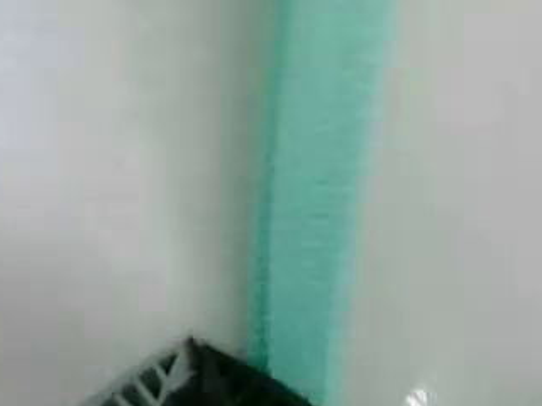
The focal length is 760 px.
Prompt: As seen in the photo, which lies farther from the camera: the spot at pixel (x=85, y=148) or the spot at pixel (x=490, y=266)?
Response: The spot at pixel (x=490, y=266).

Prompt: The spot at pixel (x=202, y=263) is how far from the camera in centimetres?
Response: 13.1 cm.

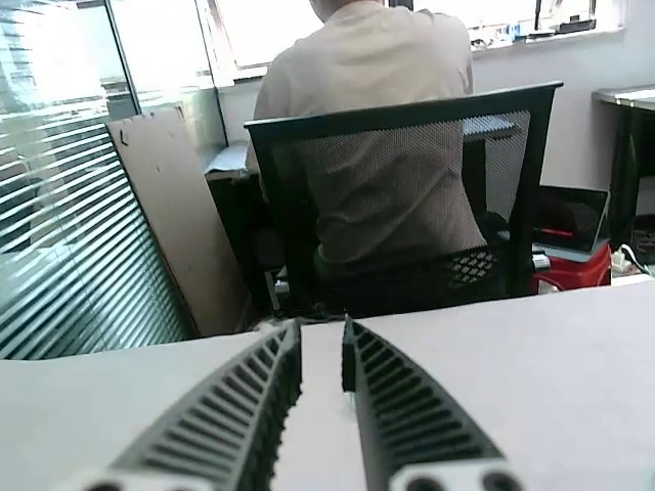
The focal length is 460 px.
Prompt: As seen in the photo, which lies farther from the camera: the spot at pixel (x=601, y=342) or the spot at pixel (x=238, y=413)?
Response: The spot at pixel (x=601, y=342).

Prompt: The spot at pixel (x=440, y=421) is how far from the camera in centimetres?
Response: 9.2 cm.

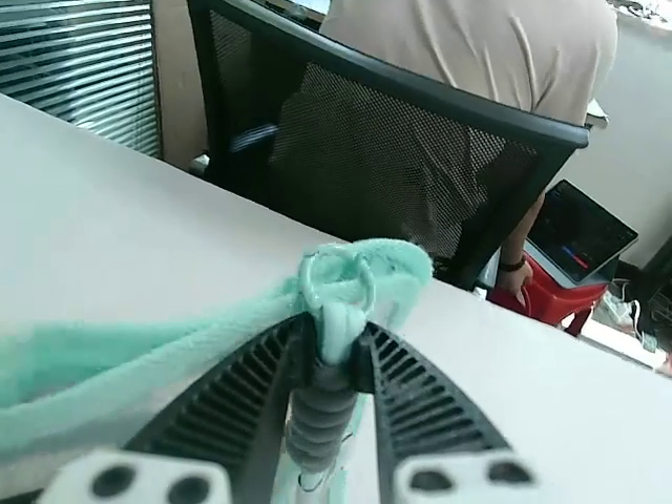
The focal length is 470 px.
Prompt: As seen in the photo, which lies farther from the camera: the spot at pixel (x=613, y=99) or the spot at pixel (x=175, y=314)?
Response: The spot at pixel (x=613, y=99).

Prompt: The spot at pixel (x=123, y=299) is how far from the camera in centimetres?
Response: 38.1 cm.

